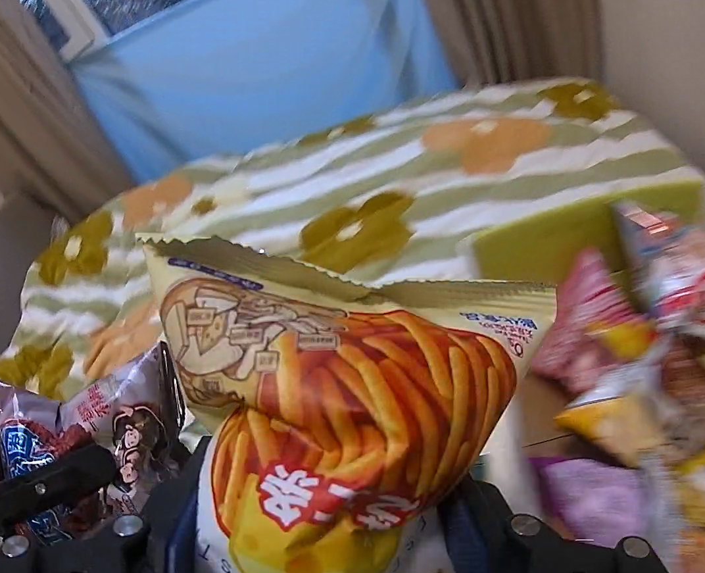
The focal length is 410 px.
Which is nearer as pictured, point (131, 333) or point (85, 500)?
point (85, 500)

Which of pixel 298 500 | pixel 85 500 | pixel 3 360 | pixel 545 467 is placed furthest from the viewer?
pixel 3 360

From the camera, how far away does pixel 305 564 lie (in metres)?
0.061

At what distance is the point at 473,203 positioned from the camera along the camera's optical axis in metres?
0.767

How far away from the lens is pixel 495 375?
0.266ft

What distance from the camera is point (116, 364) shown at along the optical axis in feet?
2.739

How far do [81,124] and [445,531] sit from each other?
1591mm

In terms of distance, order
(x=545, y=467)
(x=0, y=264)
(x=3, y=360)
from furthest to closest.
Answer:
(x=0, y=264) > (x=3, y=360) > (x=545, y=467)

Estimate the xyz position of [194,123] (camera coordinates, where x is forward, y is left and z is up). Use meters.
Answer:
(1.362, 0.581, 0.640)

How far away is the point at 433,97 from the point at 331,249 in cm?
71.1

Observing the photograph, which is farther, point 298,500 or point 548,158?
point 548,158

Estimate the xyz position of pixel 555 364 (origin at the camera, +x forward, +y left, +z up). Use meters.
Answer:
(0.281, -0.159, -0.055)

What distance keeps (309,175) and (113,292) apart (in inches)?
25.54

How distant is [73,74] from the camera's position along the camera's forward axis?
1099 millimetres

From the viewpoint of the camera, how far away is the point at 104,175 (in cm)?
124.7

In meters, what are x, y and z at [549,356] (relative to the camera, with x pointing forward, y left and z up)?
(0.287, -0.156, -0.050)

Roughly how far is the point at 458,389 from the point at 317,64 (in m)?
1.441

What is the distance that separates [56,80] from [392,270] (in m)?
1.320

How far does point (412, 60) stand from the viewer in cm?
126.9

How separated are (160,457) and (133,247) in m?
1.088

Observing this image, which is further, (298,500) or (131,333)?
(131,333)

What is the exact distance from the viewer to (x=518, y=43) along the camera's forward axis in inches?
43.07

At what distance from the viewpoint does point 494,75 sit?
1.153 meters
